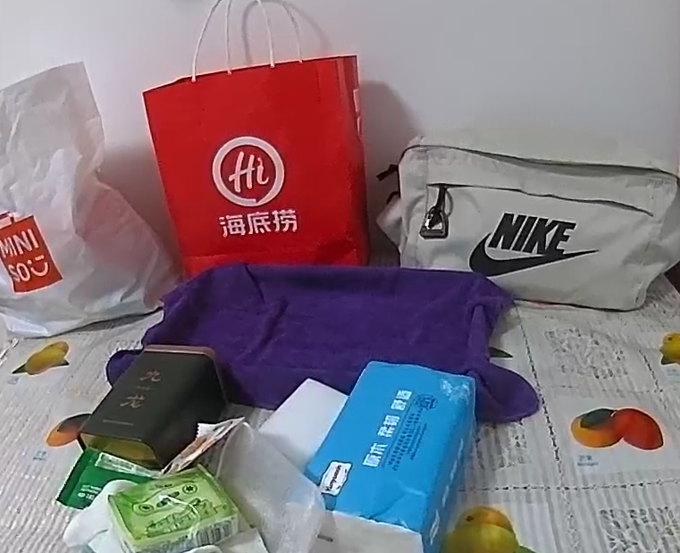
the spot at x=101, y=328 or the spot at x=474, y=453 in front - The spot at x=474, y=453.
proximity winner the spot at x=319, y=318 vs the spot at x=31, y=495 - The spot at x=31, y=495.
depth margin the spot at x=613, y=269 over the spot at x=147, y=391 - 14.5 cm.
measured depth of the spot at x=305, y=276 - 65.3 cm.
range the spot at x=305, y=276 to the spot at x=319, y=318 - 6.8 cm.
